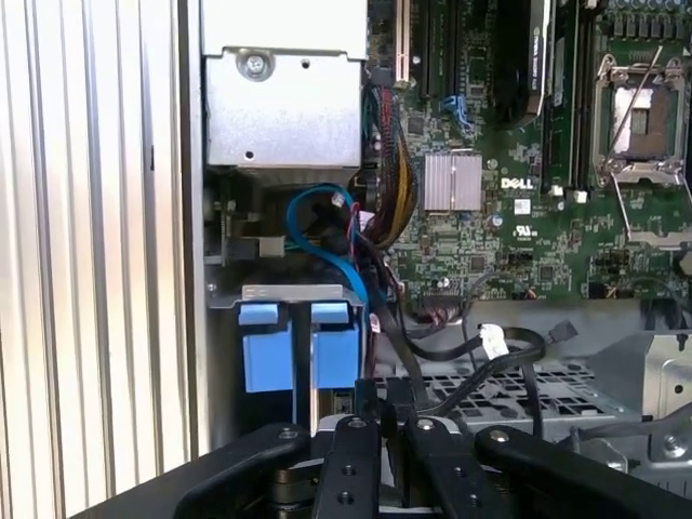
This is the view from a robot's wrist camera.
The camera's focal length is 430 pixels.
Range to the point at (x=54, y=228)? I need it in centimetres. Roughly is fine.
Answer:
It's about 33 cm away.
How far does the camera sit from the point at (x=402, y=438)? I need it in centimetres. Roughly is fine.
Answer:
It's about 12 cm away.
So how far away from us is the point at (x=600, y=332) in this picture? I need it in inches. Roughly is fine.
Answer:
Around 14 in.
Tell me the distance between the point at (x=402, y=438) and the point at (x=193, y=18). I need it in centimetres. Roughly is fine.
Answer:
They're about 17 cm apart.
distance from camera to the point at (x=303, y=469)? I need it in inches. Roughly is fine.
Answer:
Roughly 4 in from the viewpoint.
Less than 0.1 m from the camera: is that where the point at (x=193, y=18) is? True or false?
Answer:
False
